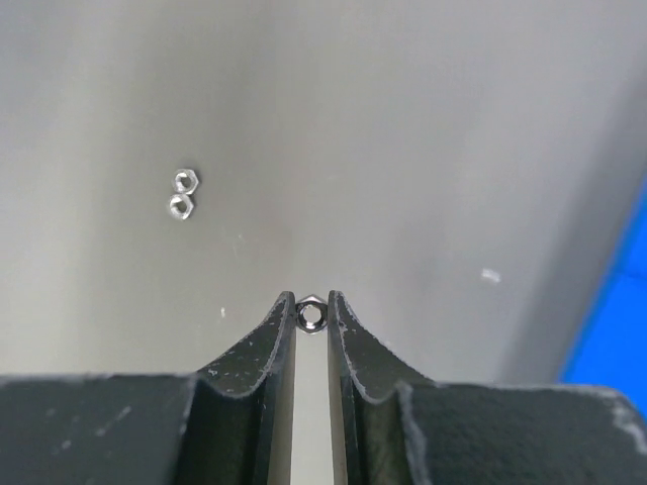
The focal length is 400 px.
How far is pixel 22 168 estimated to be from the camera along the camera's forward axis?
0.225 metres

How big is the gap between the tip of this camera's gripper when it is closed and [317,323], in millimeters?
12

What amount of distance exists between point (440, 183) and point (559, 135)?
0.071 m

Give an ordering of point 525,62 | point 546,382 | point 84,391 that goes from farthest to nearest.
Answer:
point 546,382 → point 525,62 → point 84,391

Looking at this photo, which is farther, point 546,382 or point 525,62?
point 546,382

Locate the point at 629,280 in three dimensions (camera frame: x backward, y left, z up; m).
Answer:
(-0.212, -0.165, -0.019)

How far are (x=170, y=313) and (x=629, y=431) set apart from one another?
0.235 m

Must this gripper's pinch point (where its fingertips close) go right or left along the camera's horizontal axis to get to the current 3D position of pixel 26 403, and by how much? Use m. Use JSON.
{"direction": "left", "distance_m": 0.021}

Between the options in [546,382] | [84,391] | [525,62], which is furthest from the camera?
[546,382]

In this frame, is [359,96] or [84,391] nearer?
[84,391]

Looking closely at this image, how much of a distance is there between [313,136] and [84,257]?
5.96 inches

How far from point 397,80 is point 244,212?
0.113 metres

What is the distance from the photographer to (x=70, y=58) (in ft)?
0.716

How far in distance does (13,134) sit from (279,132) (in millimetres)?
152

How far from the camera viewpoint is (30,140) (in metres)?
0.223

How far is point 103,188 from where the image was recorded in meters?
0.226

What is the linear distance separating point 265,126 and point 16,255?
0.543 ft

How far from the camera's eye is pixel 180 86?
21.9 cm

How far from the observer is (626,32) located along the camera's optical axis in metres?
0.213

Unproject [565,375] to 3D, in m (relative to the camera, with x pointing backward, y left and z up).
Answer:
(-0.233, -0.144, -0.077)

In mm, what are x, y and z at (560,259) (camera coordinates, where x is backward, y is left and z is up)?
(-227, -137, -8)

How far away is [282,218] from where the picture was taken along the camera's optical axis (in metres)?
0.227

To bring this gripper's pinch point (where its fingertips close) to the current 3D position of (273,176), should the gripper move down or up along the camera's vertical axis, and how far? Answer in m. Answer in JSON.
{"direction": "up", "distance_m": 0.059}

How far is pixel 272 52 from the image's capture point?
21.6 centimetres

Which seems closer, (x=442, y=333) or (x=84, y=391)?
(x=84, y=391)

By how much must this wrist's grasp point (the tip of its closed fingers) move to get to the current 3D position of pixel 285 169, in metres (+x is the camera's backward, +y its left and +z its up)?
(-0.074, 0.018, 0.063)

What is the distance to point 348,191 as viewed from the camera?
0.736 feet
